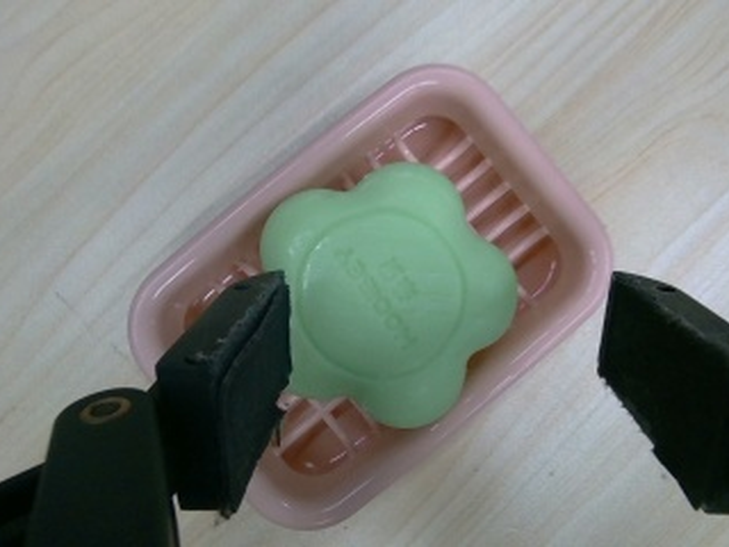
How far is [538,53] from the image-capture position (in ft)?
0.541

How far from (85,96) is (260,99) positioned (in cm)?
5.9

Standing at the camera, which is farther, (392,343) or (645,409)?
(392,343)

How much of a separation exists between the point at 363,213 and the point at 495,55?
90 millimetres

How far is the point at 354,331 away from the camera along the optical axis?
0.370 ft

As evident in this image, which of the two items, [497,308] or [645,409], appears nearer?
[645,409]

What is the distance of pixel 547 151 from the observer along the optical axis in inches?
6.46

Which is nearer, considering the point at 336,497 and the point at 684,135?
the point at 336,497

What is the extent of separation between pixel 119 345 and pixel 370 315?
10.0 cm

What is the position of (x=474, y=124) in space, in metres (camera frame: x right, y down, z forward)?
(0.032, -0.043, 0.139)

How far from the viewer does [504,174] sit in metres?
0.142

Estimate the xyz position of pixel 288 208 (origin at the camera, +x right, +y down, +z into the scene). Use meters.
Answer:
(-0.018, -0.016, 0.120)

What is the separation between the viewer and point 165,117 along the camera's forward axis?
0.171 metres

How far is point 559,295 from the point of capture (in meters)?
0.136

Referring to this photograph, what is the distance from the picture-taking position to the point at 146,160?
0.560 feet

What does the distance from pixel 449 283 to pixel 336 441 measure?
0.214 feet

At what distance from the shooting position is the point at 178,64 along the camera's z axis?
17.1 cm

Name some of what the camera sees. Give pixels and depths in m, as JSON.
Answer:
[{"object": "pink dish", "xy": [568, 229], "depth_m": 0.135}]
